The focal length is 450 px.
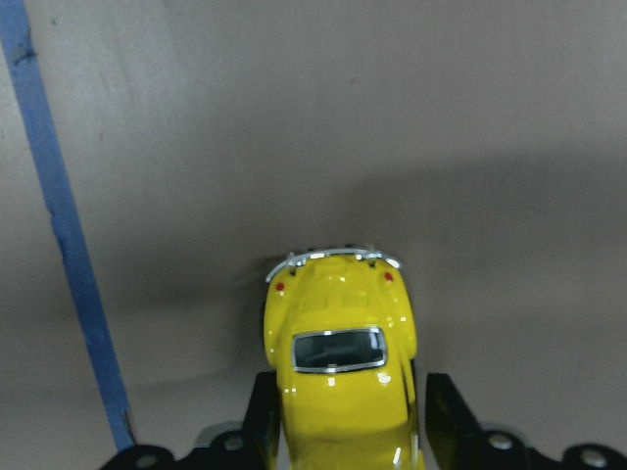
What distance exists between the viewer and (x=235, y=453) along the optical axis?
0.110 meters

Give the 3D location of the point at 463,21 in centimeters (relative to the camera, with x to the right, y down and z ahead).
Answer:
(4.3, -6.3, 13.3)

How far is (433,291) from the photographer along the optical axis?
154 mm

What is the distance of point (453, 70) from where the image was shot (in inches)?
5.38

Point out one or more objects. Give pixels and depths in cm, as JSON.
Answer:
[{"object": "car", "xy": [341, 372], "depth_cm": 12.2}]

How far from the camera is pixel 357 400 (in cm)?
12.1

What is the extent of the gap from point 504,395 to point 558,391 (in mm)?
19

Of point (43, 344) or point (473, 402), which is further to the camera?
point (43, 344)

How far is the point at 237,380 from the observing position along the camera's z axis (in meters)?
0.167

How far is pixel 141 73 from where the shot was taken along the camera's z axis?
5.62 inches

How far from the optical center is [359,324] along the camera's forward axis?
0.408 feet

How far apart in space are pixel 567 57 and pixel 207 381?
0.160 metres

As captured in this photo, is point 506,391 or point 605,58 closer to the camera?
point 605,58

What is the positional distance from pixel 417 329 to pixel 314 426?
5.4cm

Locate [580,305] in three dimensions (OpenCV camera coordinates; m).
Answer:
(0.089, 0.023, 0.152)

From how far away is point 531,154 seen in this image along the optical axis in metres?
0.141

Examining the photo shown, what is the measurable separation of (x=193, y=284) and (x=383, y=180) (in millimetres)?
74
